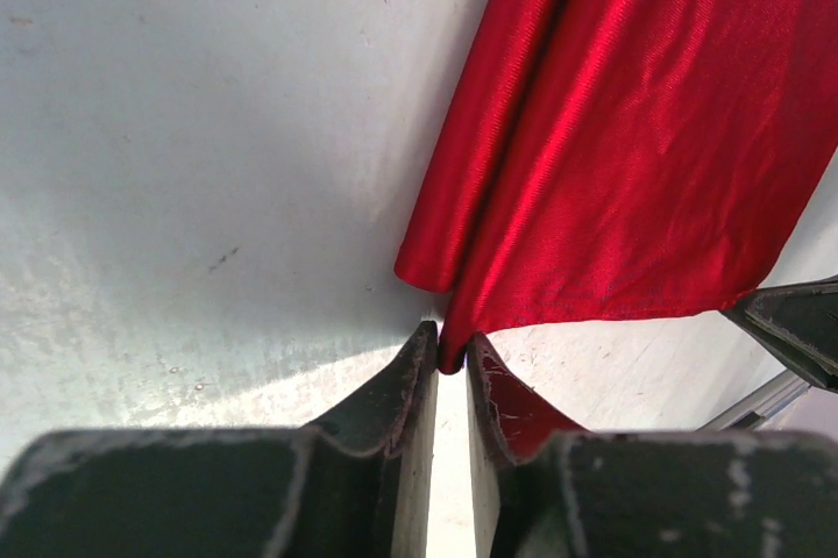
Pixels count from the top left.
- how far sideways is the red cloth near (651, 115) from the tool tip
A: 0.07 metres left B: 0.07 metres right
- B
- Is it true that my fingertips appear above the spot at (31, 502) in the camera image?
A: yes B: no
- A
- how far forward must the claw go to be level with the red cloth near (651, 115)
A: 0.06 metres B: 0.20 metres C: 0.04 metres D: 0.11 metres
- A
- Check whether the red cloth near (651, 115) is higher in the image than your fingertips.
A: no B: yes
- B
